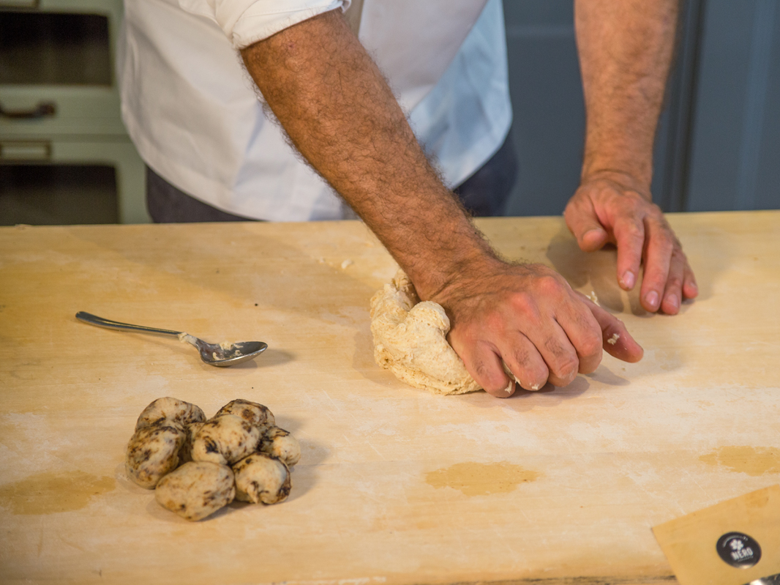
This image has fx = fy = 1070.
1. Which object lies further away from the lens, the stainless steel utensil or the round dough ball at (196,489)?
The stainless steel utensil.
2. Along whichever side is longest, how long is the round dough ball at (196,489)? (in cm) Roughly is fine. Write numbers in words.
Five centimetres.
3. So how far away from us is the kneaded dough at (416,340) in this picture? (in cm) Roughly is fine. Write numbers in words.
Eighty-eight centimetres.
